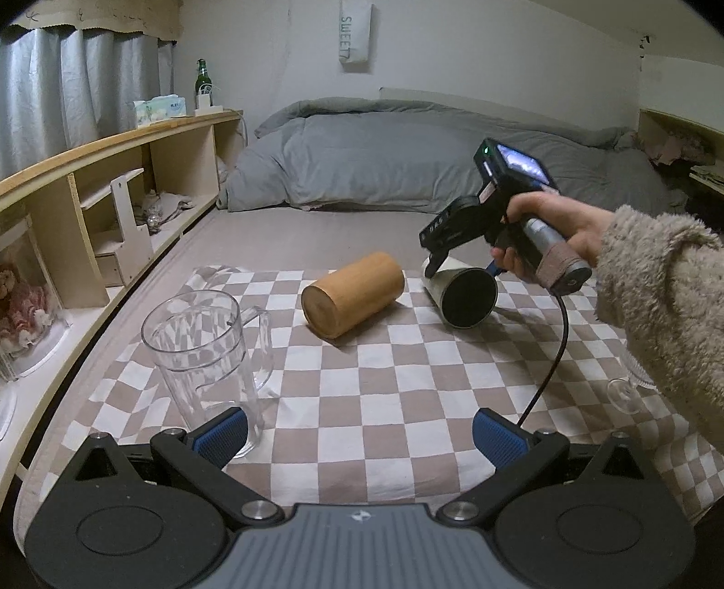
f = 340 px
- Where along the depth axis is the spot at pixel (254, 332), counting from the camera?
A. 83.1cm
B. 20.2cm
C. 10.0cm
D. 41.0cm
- D
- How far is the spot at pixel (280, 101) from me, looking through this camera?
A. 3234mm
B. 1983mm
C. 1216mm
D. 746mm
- C
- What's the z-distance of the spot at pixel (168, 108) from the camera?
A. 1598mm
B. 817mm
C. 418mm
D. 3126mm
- B
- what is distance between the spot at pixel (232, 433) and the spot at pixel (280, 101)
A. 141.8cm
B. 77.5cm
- A
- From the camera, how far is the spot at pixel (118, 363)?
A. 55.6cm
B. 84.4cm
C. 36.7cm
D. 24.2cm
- C
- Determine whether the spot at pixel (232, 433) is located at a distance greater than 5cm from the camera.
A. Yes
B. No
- A
